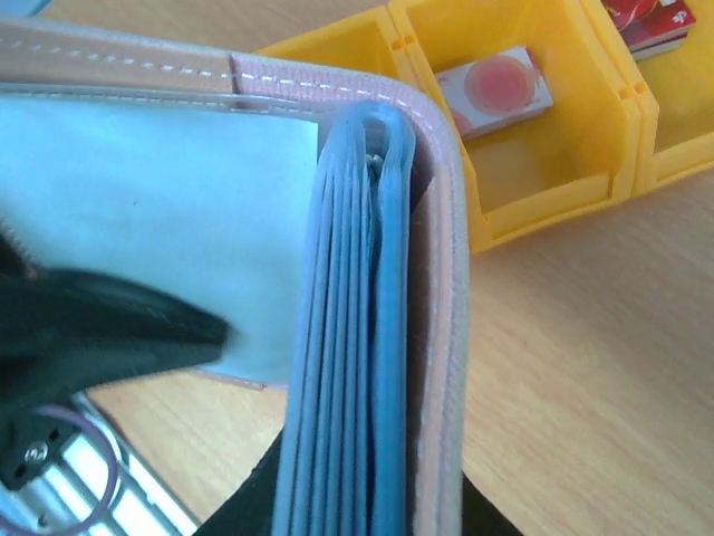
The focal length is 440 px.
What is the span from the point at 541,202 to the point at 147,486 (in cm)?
35.4

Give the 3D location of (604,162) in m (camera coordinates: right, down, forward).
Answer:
(0.175, -0.072, 0.305)

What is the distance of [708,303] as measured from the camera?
1.038 ft

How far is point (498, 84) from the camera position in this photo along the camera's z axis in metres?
0.339

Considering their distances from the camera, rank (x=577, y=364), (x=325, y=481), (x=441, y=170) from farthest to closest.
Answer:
(x=577, y=364)
(x=441, y=170)
(x=325, y=481)

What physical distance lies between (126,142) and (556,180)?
32.5 centimetres

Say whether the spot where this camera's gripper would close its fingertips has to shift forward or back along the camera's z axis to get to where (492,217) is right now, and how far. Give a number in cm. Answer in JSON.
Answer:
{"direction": "forward", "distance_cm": 20.3}

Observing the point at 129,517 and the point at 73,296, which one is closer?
the point at 73,296

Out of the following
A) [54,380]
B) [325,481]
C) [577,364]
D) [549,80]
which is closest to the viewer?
[325,481]

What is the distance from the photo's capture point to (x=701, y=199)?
0.332 metres

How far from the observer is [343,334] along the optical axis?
2.38 inches

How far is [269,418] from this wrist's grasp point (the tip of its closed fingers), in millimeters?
256

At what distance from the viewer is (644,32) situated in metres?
0.333

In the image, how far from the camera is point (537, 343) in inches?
12.67

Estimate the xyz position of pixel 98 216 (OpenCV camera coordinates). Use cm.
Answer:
(-6.4, -1.2, 10.8)

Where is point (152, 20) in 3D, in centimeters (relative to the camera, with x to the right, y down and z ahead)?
(-19.1, -23.2, 41.2)

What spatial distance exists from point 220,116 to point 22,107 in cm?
4.1

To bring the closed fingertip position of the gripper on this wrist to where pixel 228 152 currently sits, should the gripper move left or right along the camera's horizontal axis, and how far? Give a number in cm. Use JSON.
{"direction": "left", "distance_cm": 2.9}

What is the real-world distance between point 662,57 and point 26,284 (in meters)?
0.447

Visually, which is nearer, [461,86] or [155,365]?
[155,365]

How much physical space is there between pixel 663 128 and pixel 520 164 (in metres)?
0.115

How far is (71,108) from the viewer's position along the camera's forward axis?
9.3 cm

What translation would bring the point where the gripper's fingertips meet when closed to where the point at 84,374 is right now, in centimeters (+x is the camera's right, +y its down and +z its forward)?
(-6.7, -0.7, 1.2)

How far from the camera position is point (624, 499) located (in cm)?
29.6

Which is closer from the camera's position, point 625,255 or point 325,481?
point 325,481

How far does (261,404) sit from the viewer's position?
13.06 inches
